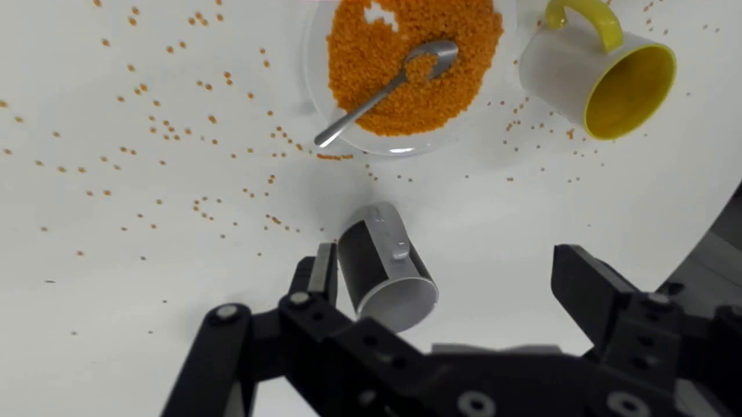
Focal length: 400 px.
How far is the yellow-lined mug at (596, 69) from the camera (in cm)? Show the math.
Physical size ≈ 12.2 cm
Endpoints: (538, 29), (656, 110)
Apparent size = √((656 - 538)² + (110 - 29)²) = 143 px
Distance = focal length · physical size / apparent size = 400 · 12.2 / 143 = 34.1 cm
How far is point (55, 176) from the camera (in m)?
0.323
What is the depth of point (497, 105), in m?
0.404
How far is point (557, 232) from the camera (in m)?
0.564
